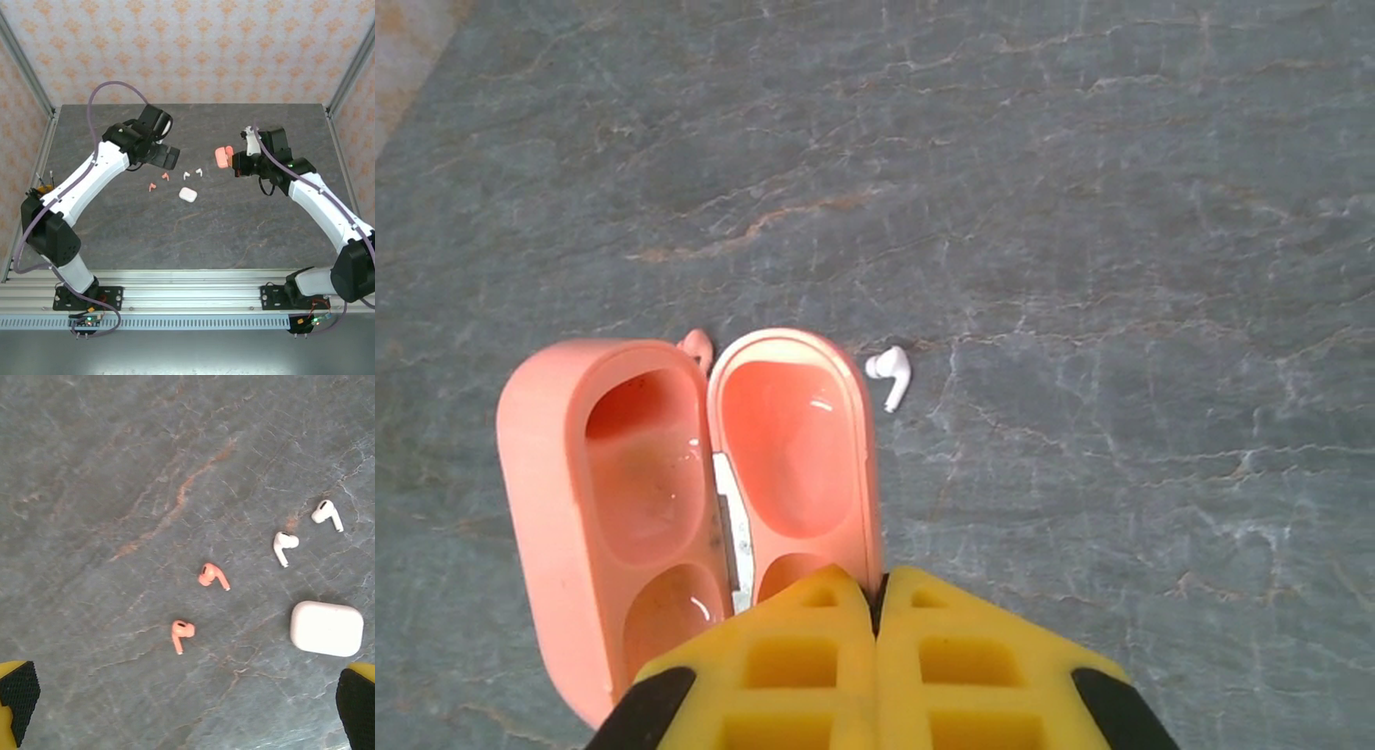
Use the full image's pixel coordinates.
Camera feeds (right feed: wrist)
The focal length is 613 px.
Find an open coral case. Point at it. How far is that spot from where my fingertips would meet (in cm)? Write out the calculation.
Where the fingertips would meet: at (883, 599), depth ≈ 9.3 cm
Open coral case: at (687, 500), depth ≈ 8.7 cm
Forward = object depth − fingertip depth = 8.7 − 9.3 = -0.6 cm
Right of the fingertips ≈ -2.8 cm
Down from the fingertips ≈ -1.6 cm
Distance = √(forward² + right² + down²) = √((-0.6)² + (-2.8)² + (-1.6)²) = 3.3 cm
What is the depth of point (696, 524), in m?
0.087
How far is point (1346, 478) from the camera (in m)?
0.241
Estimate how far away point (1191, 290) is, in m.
0.286
